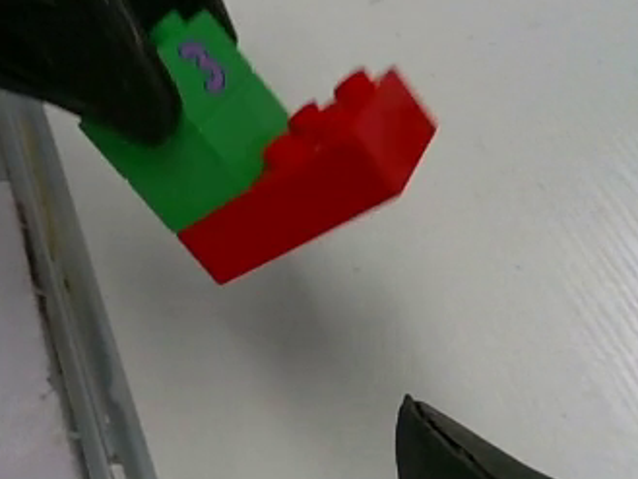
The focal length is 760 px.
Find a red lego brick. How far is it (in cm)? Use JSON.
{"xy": [348, 156], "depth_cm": 16.6}
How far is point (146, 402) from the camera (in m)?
0.396
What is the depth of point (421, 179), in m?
0.353
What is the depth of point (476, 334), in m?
0.324
